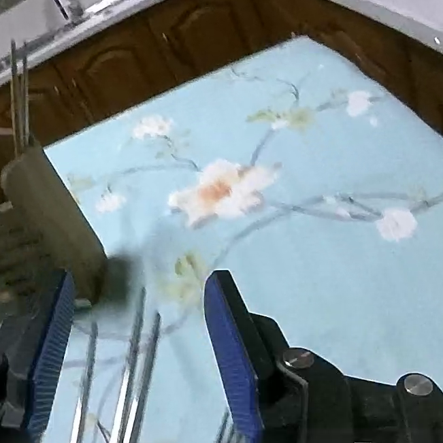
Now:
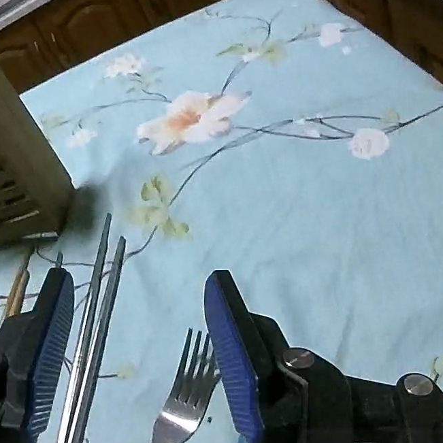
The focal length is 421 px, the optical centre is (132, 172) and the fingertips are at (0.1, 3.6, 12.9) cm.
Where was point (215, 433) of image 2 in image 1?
out of view
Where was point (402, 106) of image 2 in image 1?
[428, 183]
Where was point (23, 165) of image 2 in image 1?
[58, 237]
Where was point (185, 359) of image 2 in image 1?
[222, 437]
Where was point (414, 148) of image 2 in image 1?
[439, 228]
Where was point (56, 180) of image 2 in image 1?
[89, 250]
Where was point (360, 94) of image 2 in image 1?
[388, 170]
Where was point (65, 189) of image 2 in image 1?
[98, 258]
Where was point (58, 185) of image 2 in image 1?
[91, 254]
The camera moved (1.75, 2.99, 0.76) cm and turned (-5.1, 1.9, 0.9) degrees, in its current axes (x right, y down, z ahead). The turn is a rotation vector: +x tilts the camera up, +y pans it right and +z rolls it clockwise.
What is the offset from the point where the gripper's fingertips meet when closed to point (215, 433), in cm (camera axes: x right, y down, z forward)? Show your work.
Same point in image 1: out of view, so can't triangulate
Depth by eye ≈ 16.9 cm
Right of the camera ≈ 3.9 cm
Down from the camera ≈ 12.4 cm
Offset = (right, down, depth) - fingertips = (3.9, 12.4, 16.9) - (0.1, 3.6, 12.9) = (3.8, 8.8, 4.0) cm
Between the fingers? no
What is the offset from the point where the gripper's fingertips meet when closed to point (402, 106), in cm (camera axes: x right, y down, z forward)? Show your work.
Same point in image 1: (428, 183)
Lens distortion: too large to triangulate
Depth by eye ≈ 25.9 cm
Right of the camera ≈ 19.8 cm
Down from the camera ≈ -4.8 cm
Offset = (right, down, depth) - fingertips = (19.8, -4.8, 25.9) - (0.1, 3.6, 12.9) = (19.7, -8.4, 13.0) cm
Between the fingers? no
